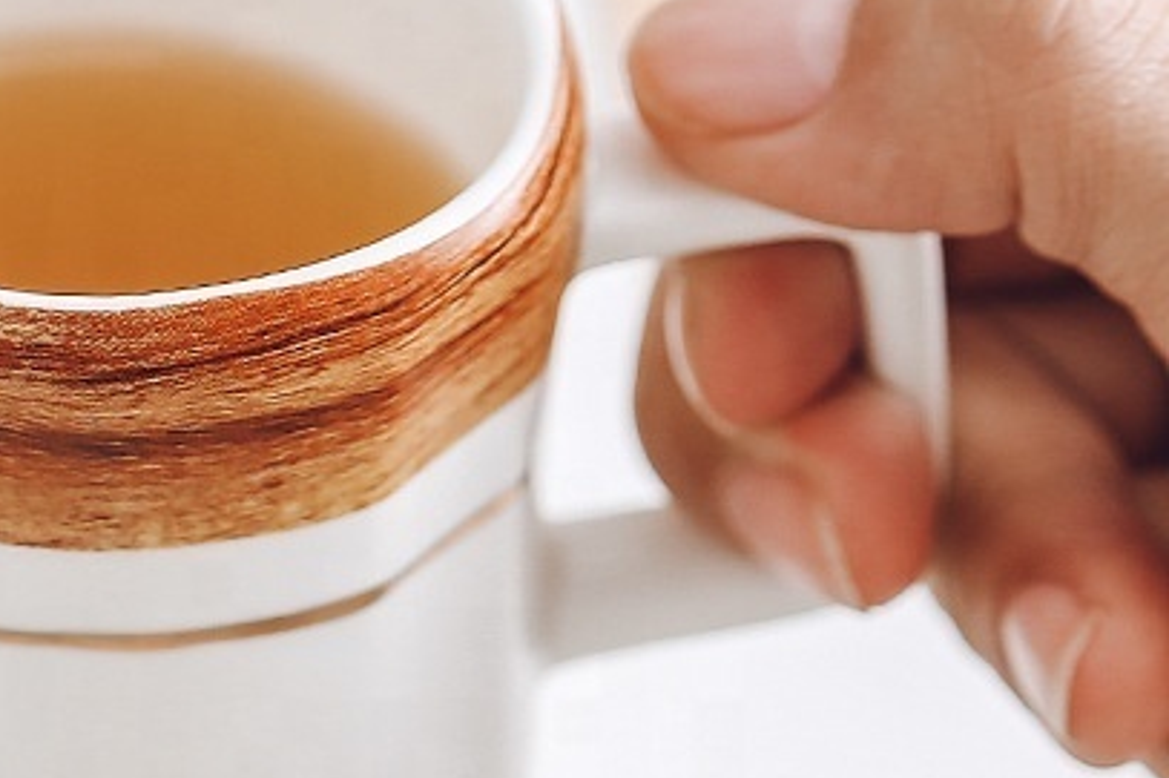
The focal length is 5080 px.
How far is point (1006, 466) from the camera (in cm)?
45.0
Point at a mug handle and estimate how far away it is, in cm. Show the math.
Pixel: (667, 544)
Endpoints: (627, 647), (782, 216)
Span in the image = √((782 - 627)² + (647 - 216)²) = 458 px
Physical span ≈ 3.8 cm
Depth = focal length · physical span / span in the image = 5080 · 3.8 / 458 = 42.1 cm
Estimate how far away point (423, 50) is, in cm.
41.4
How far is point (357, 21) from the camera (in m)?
0.421
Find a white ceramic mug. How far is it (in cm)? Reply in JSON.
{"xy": [153, 475], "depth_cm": 37.0}
